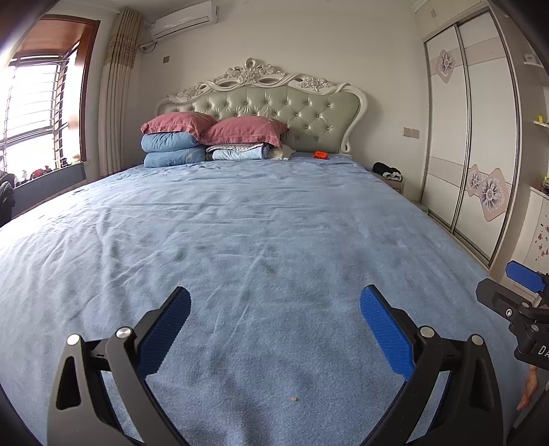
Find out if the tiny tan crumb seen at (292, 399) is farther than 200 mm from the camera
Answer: no
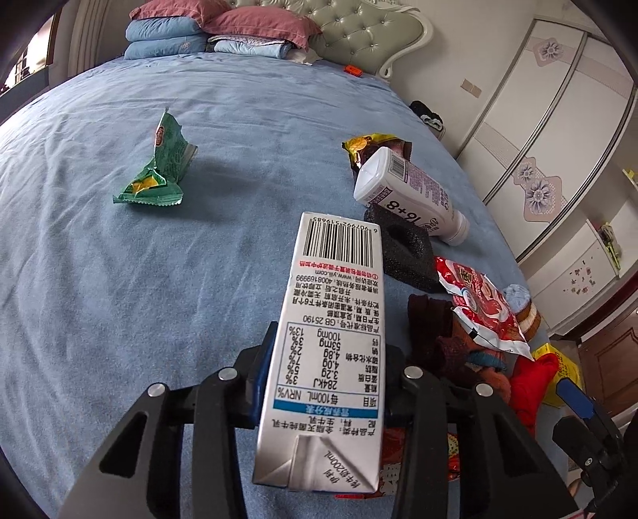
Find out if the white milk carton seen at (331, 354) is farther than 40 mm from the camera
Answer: yes
